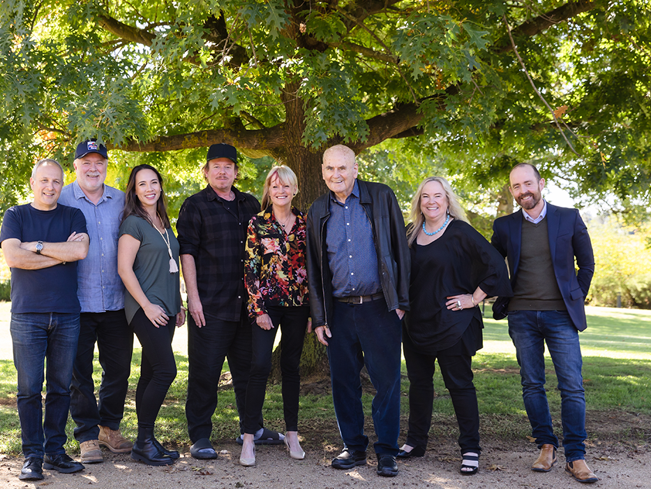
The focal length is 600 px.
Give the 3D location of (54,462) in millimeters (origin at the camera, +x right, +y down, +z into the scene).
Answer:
(-1932, 1552, 4198)

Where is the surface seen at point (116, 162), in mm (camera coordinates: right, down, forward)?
(-3241, -1273, 9191)

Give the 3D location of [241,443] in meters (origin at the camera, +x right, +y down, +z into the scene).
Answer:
(-0.71, 1.68, 5.07)

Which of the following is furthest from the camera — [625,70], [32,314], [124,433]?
[625,70]

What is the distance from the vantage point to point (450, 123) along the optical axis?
6.37 metres

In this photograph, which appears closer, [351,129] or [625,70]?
[351,129]

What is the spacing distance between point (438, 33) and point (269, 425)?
3741 millimetres

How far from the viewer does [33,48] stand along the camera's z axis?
528cm

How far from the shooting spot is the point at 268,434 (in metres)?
5.12

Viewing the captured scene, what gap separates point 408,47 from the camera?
4.91 m

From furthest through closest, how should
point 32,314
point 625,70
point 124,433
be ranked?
point 625,70 → point 124,433 → point 32,314

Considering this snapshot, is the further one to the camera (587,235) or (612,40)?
(612,40)

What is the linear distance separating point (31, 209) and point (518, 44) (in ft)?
18.2

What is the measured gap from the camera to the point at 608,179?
691 cm

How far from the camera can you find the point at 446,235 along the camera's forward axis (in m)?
4.62

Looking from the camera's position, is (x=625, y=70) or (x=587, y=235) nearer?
(x=587, y=235)

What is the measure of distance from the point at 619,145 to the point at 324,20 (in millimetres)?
3566

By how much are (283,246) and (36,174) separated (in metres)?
1.85

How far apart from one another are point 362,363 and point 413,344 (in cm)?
43

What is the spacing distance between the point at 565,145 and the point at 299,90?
11.0 ft

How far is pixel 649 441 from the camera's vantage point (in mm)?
5422

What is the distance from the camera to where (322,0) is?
247 inches

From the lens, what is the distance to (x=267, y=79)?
5382mm
